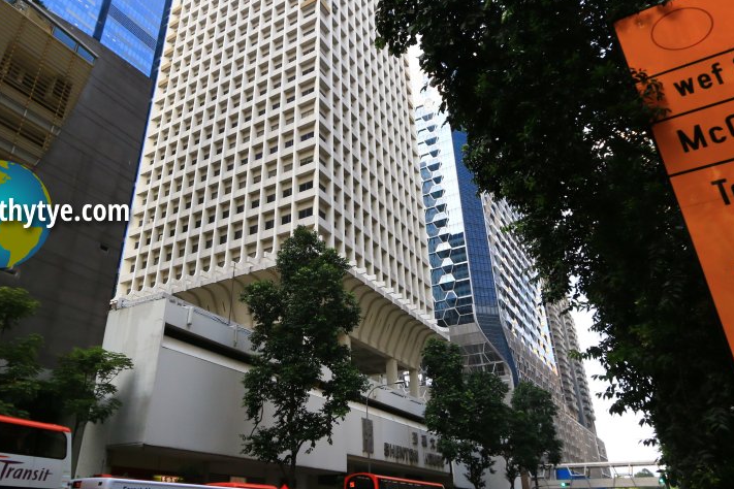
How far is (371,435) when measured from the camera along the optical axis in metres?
42.6

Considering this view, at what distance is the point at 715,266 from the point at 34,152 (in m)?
32.0

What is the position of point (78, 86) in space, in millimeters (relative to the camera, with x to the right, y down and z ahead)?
(-17404, -9558, 30581)

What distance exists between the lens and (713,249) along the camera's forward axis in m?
4.00

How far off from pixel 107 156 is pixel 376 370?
111 ft

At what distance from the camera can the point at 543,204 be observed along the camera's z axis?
862cm

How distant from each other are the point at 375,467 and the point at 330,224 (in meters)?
21.5

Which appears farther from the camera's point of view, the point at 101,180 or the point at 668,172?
the point at 101,180

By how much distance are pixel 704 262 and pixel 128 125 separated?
35621mm

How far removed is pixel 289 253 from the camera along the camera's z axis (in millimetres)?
30939

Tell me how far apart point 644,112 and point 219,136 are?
1955 inches

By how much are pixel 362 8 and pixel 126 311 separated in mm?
45049

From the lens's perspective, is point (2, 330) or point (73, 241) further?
point (73, 241)

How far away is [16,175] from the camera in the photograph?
26.5 m

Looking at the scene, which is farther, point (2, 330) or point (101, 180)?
point (101, 180)

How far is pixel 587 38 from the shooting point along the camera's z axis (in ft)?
25.3

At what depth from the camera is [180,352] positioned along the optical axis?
2922 cm

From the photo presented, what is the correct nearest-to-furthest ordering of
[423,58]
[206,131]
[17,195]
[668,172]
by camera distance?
[668,172] < [423,58] < [17,195] < [206,131]

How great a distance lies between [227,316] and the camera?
43.9m

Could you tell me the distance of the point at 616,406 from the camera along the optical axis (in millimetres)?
10739

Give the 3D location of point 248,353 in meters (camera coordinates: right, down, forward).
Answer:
(-7.98, 7.12, 35.35)

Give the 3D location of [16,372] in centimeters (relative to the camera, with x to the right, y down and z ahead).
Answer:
(-1400, 510, 2035)

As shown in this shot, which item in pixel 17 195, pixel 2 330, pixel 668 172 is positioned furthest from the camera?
pixel 17 195
